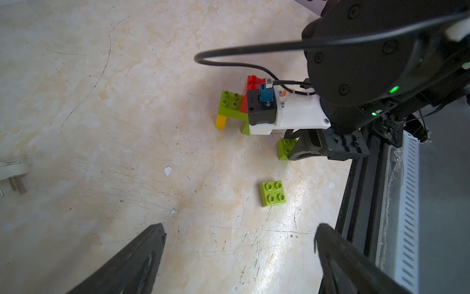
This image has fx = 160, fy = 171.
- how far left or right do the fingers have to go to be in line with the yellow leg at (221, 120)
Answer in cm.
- Roughly 2.6 cm left for the yellow leg at (221, 120).
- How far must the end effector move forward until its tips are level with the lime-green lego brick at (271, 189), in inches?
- Estimated 4.8 in.
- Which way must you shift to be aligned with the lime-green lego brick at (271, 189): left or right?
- Should be right.
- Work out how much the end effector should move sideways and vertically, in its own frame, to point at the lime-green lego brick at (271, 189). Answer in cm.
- To line the gripper up with the lime-green lego brick at (271, 189) in its own frame, it should move 5.2 cm right and 8.0 cm down.
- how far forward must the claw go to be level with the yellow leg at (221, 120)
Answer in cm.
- Approximately 19.7 cm.
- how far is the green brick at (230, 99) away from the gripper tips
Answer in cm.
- approx 19.1 cm
